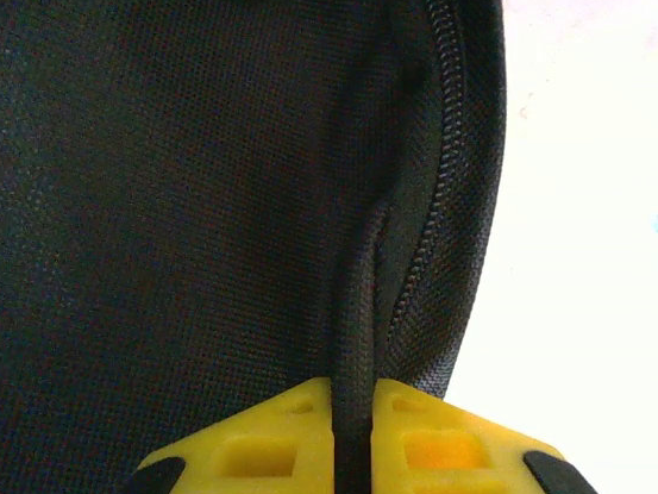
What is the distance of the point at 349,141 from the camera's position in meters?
0.146

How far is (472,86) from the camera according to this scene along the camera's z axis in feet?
0.401

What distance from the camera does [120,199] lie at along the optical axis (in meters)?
0.127

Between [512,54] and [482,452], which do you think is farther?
[512,54]

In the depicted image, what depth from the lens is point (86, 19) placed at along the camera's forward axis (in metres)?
0.123

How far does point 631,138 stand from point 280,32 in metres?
0.152

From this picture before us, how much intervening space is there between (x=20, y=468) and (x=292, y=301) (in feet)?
0.246

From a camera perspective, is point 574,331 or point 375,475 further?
point 574,331

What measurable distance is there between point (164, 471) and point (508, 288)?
0.446ft

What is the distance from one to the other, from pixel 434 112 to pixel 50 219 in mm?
103

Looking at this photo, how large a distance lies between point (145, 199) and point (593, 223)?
16.4 centimetres

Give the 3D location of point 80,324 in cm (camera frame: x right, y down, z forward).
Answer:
(-6.3, 1.9, 12.0)

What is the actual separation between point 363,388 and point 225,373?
0.190ft

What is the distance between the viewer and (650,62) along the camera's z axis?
197mm

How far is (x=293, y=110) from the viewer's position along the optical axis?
14.5 centimetres

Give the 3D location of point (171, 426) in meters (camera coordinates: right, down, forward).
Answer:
(-0.040, 0.046, 0.123)

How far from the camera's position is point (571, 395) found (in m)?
0.173

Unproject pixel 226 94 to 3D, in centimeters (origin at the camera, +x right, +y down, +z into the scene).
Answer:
(-3.0, -4.5, 13.7)

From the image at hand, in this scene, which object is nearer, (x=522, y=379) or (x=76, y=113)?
(x=76, y=113)

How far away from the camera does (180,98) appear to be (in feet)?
0.434

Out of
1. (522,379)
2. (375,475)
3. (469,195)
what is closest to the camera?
(375,475)

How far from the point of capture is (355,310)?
94mm

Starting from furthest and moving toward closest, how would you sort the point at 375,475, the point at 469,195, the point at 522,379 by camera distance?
the point at 522,379 → the point at 469,195 → the point at 375,475
